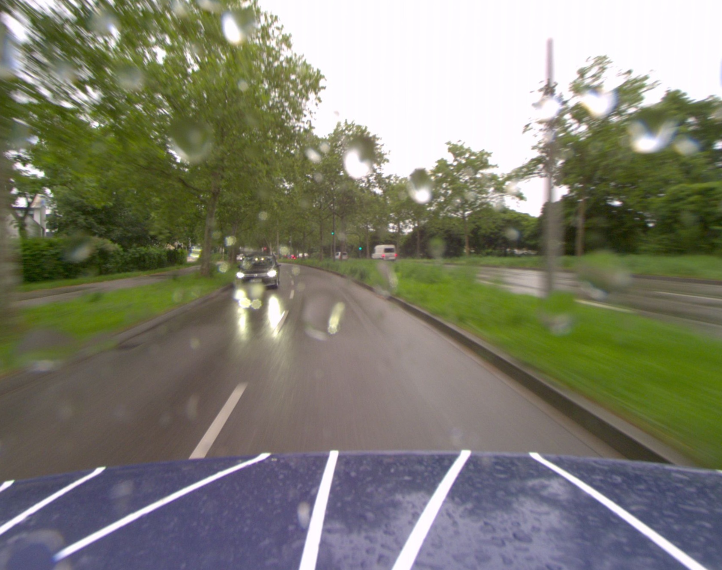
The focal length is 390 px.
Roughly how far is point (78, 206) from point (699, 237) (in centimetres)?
4574

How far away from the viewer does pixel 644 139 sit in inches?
761

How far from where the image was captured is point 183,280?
21.0 meters

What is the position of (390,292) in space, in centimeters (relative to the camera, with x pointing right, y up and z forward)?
(87, -22, 1254)

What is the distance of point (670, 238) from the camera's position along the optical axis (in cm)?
2889

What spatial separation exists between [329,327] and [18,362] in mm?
5376

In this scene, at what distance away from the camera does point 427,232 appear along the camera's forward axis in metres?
61.4

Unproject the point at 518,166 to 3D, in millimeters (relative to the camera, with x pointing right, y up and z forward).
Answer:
(10532, 8120, 26747)

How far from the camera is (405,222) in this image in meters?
60.5

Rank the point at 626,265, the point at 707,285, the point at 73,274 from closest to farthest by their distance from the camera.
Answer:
the point at 707,285
the point at 626,265
the point at 73,274

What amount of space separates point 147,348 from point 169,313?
11.1 ft

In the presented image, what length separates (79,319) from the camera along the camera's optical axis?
912 centimetres

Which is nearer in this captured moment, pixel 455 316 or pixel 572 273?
pixel 455 316

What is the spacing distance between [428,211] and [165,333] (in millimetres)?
43396

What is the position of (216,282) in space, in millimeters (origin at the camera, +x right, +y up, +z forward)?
(-7251, 125, 18995)

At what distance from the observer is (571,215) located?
34.5 meters

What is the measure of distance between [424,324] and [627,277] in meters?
14.1

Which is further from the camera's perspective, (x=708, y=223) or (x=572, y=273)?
(x=708, y=223)

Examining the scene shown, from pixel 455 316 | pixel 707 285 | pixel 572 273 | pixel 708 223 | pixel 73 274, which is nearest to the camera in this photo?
pixel 455 316

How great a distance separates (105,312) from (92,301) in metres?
1.52

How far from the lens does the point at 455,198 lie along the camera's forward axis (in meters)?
35.7

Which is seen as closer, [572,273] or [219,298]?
[219,298]

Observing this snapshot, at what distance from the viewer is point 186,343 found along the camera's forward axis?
7.52 metres
